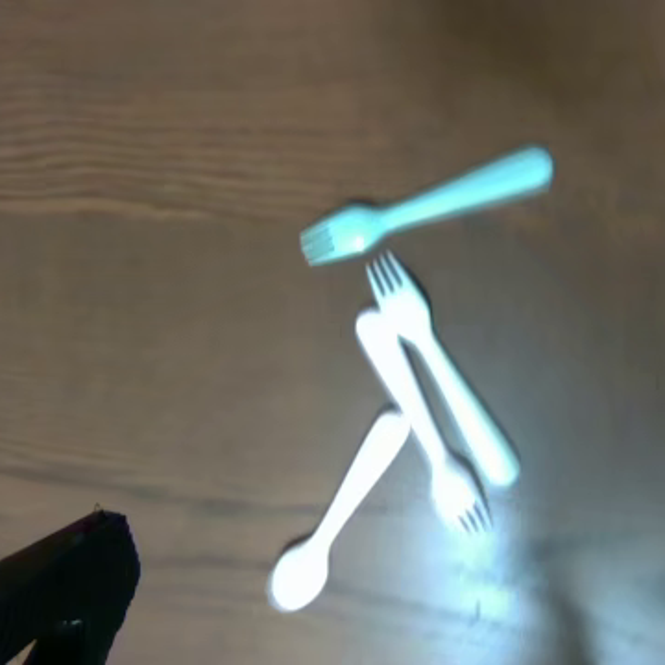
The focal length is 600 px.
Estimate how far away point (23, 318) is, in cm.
42.4
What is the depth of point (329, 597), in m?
0.404
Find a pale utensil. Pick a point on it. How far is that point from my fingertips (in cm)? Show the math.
Where the fingertips would meet: at (399, 545), depth ≈ 9.5 cm
Pale utensil: at (403, 302), depth ≈ 37.4 cm
Ahead = object depth - fingertip depth = 37.4 - 9.5 = 27.9 cm
Right of the fingertips ≈ -0.1 cm
Down from the fingertips ≈ -5.3 cm
Straight-line distance = sqrt(ahead^2 + right^2 + down^2) = sqrt(27.9^2 + (-0.1)^2 + (-5.3)^2) = 28.4 cm
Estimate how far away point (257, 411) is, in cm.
40.0
